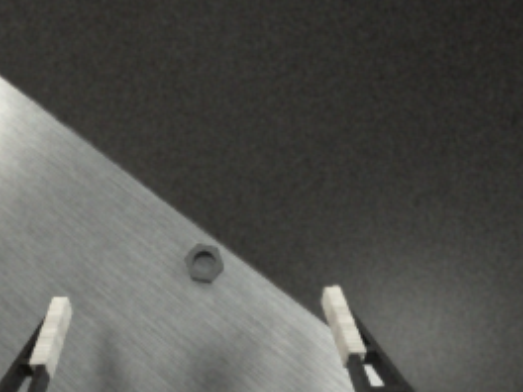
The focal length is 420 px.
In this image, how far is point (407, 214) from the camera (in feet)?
3.259

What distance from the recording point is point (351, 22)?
3.921 feet

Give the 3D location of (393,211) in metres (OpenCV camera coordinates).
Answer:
(0.284, 0.043, 0.994)

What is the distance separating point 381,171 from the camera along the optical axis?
3.384 ft

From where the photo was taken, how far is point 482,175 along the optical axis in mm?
1052

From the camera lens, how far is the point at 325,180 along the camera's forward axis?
100.7 cm

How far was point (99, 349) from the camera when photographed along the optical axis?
0.174 m

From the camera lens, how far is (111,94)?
3.432 feet

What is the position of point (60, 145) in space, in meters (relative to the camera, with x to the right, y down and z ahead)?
(-0.105, -0.026, 0.213)

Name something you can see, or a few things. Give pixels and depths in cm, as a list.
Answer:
- nut (197, 254): 19.1 cm

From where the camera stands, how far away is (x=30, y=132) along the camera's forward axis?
0.215 meters
